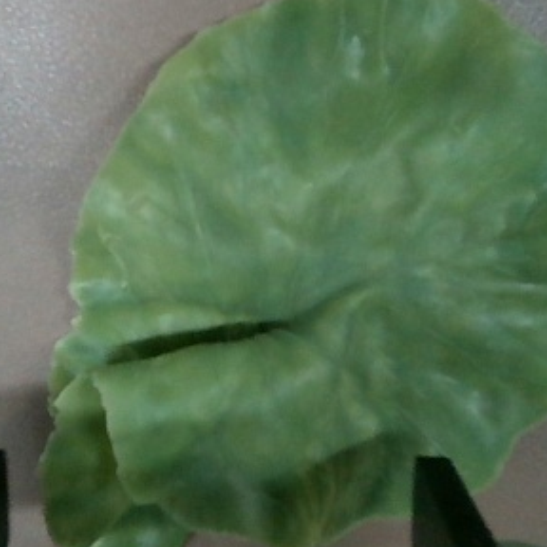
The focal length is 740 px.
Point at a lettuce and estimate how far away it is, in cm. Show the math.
Position in the image: (358, 223)
Endpoints: (198, 35), (396, 515)
Apparent size = √((396 - 198)² + (515 - 35)²) = 519 px
Physical size ≈ 10.4 cm
Distance = focal length · physical size / apparent size = 740 · 10.4 / 519 = 14.8 cm
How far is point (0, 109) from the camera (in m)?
0.142
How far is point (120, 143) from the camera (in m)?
0.135
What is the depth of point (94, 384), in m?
0.139
